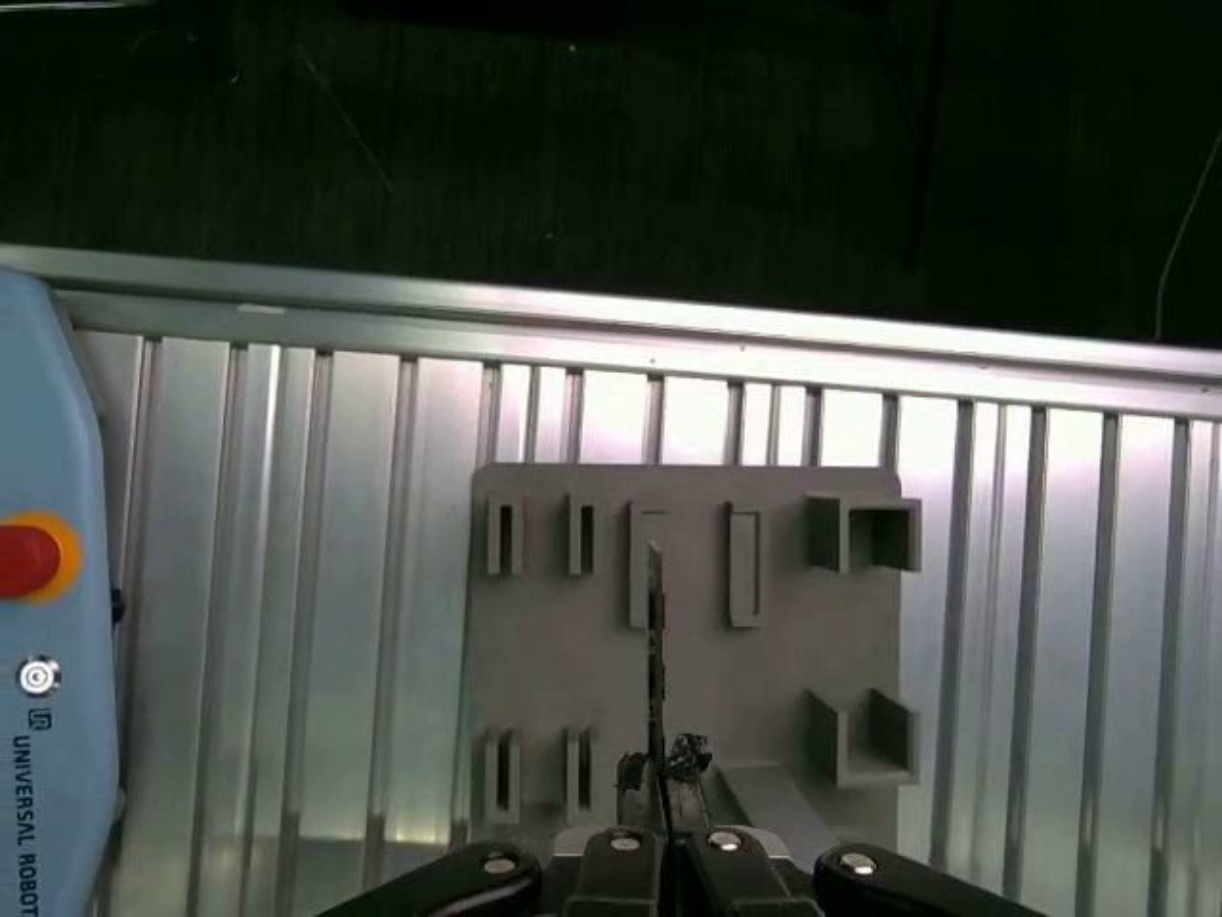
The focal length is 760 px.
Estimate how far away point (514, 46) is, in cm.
112.9
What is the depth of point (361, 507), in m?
0.353
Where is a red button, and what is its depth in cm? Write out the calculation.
Position in the image: (31, 558)
Opposite edges: (30, 526), (30, 595)
Apparent span = 595 - 526 = 69 px
Real span ≈ 2.7 cm
Distance from the camera = focal length · real span / apparent span = 760 · 2.7 / 69 = 29.7 cm
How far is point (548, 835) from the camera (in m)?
0.353
